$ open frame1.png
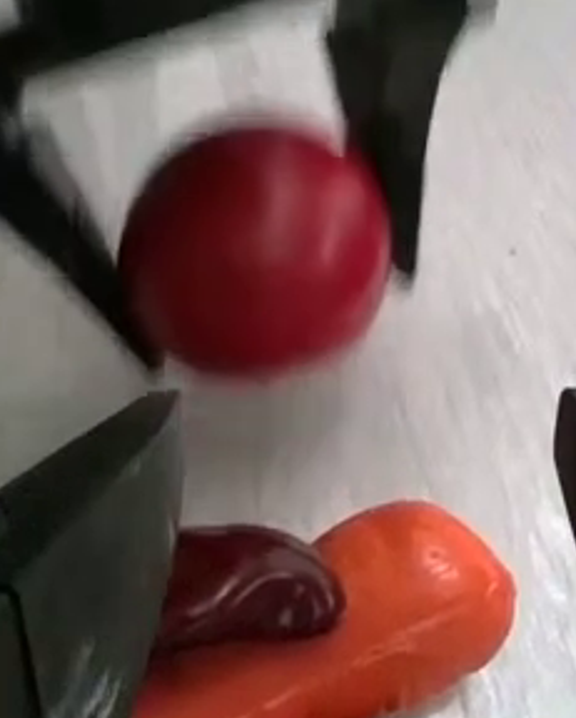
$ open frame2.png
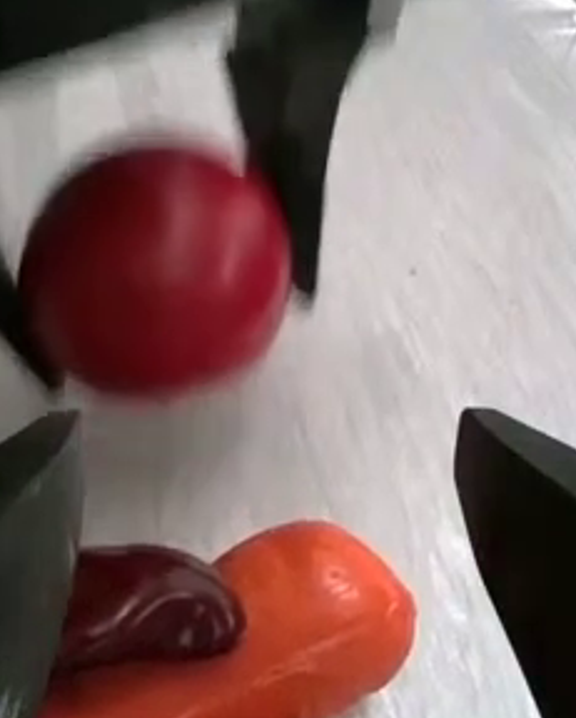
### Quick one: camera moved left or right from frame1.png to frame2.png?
right

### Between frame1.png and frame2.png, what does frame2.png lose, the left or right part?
left

